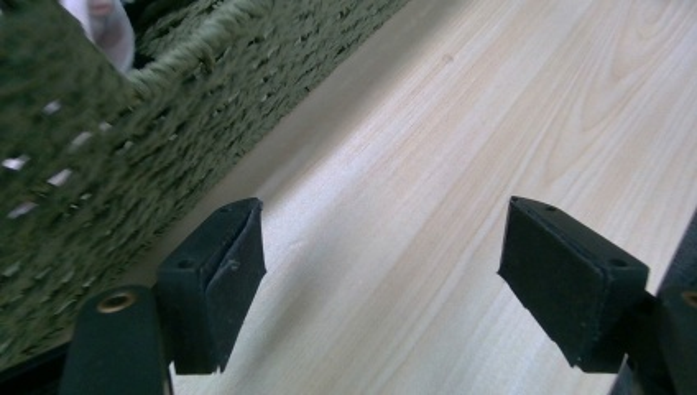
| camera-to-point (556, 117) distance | 0.20 m |
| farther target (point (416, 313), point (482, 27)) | point (482, 27) |
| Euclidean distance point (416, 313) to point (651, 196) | 0.15 m |
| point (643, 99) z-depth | 0.21 m |
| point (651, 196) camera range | 0.19 m |
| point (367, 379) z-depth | 0.15 m |
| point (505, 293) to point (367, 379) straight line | 0.07 m |
